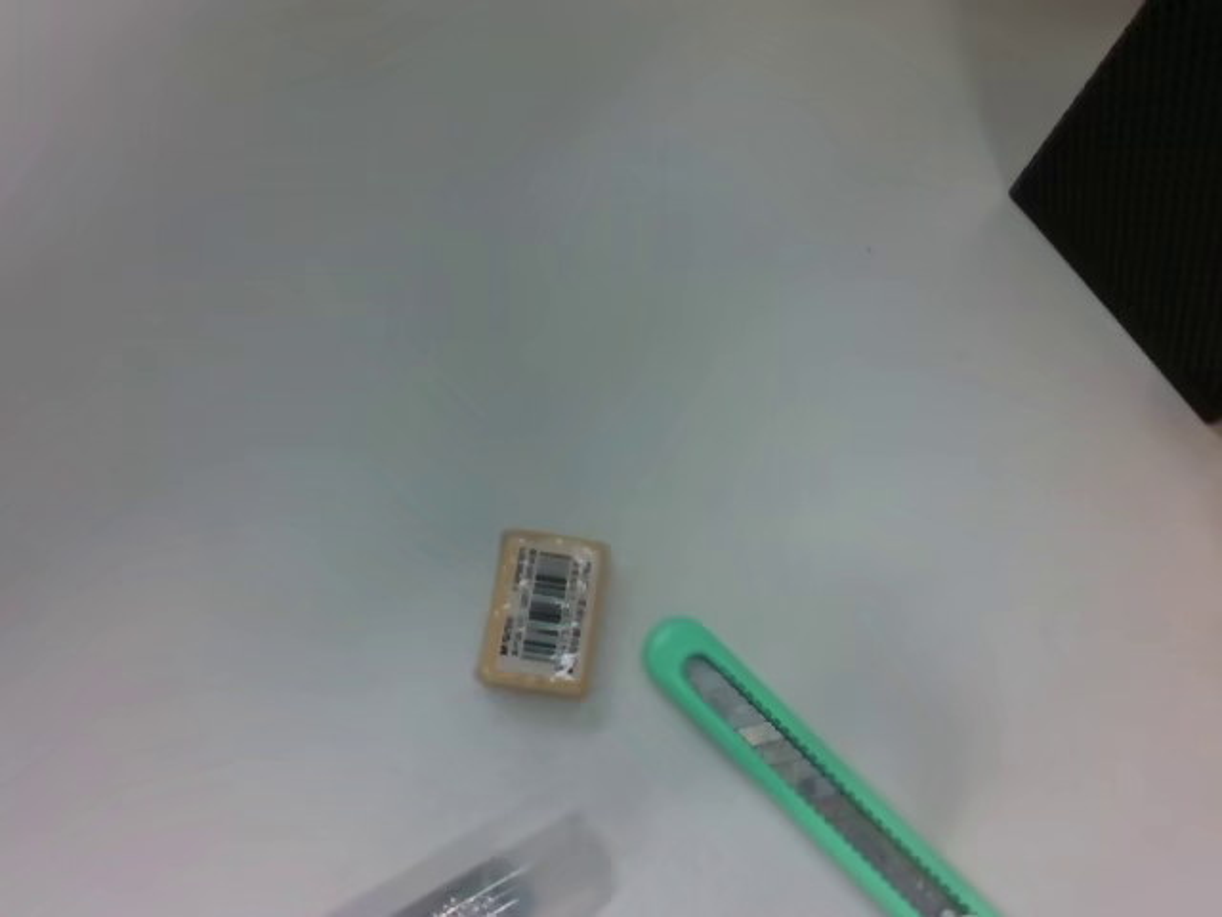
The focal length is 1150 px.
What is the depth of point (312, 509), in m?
0.25
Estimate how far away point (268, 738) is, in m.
0.24
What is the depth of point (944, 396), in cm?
26.0
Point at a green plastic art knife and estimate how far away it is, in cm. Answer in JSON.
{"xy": [825, 797], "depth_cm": 23.4}
